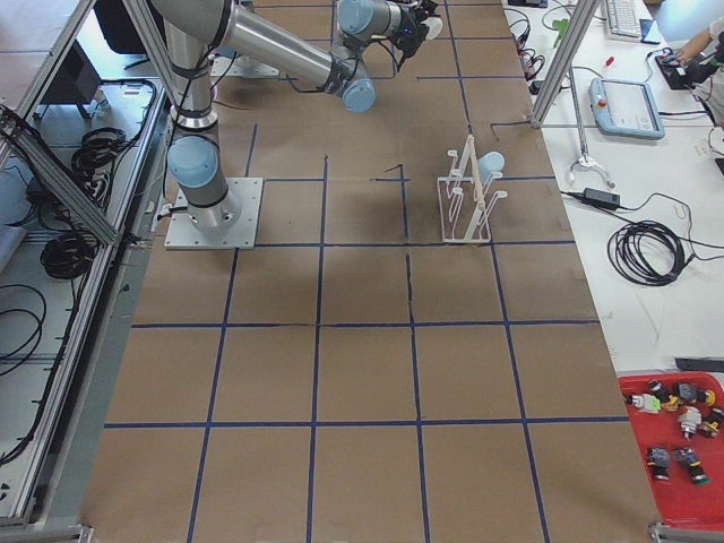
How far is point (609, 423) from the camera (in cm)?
93.4
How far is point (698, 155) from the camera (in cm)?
143.4
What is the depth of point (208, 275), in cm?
113.7
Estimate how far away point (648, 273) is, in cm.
119.6
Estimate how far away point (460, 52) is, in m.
1.615
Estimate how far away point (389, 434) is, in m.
0.932
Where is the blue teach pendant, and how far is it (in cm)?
(619, 108), 151.8 cm
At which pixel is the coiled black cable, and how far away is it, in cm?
(646, 253), 122.8 cm
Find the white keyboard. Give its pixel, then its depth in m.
(628, 23), 1.767 m
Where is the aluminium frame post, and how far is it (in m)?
(579, 23), 1.103 m
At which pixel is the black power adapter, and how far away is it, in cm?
(597, 196), 133.0 cm
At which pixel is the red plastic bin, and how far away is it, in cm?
(682, 501), 91.9 cm
